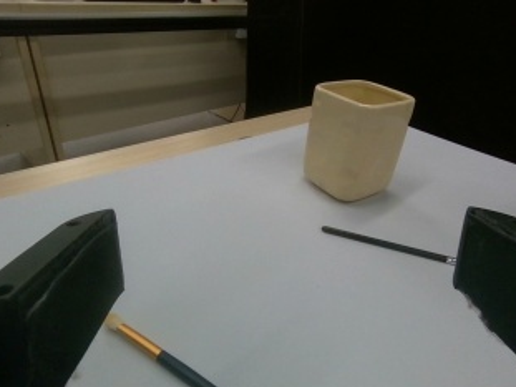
After turning this image 90 degrees to the left, is the cup in the top or bottom half? Top.
With the camera held level facing north, which way from centre lies the cup, west or east? East.
